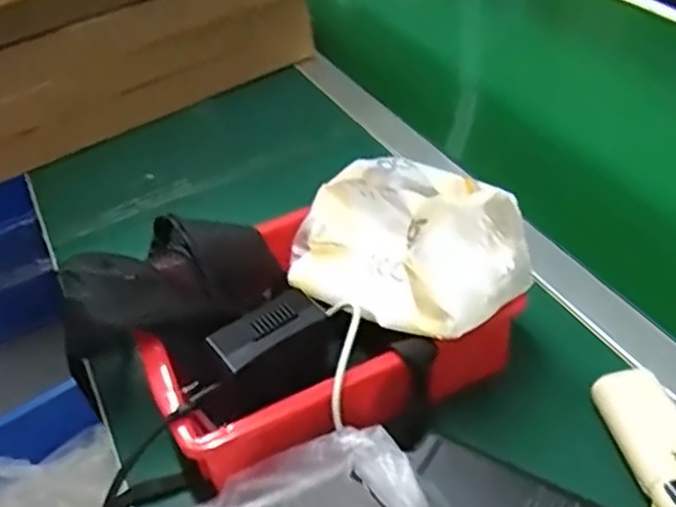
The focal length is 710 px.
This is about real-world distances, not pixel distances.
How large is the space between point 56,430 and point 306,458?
0.86 meters

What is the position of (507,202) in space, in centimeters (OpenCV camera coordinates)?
(10.8, -3.3, 45.5)

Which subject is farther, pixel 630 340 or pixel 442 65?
pixel 442 65

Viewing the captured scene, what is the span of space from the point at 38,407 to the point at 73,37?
0.60 meters

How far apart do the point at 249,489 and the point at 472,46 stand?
125.3 cm

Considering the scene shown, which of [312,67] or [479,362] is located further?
[312,67]

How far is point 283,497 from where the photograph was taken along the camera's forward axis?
0.43 metres

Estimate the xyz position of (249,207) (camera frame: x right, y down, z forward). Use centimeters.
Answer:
(-9.8, -5.1, 78.0)

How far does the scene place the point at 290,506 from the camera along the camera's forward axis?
0.42 m

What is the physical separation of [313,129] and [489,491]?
51.0 cm

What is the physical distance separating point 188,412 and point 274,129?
1.452 feet

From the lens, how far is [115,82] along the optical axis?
0.81 metres

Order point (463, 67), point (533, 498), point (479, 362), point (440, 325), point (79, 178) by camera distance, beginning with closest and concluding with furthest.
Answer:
point (533, 498), point (440, 325), point (479, 362), point (79, 178), point (463, 67)

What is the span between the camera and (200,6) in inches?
32.80

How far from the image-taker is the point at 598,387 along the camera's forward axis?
47.2 centimetres

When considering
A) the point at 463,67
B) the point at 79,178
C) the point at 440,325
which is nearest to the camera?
the point at 440,325

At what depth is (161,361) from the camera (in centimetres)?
48.0

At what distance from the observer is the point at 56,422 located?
44.14 inches

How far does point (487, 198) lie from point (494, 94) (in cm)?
111.5

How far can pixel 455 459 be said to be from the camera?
0.41 meters

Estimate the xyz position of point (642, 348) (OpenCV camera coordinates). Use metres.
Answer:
(0.230, 0.072, 0.538)

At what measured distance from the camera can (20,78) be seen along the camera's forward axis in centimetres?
72.4

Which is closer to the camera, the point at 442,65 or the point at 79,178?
the point at 79,178
